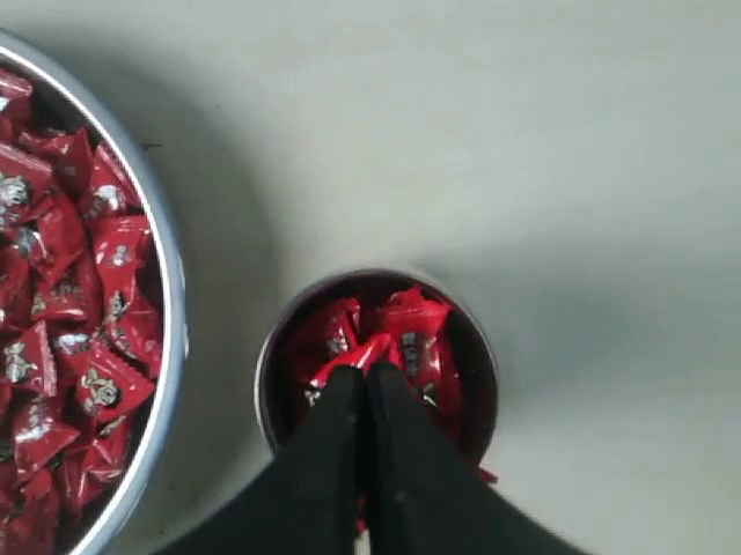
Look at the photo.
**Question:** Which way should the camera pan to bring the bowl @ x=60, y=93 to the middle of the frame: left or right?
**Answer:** left

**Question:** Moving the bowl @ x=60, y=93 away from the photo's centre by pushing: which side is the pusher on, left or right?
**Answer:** right

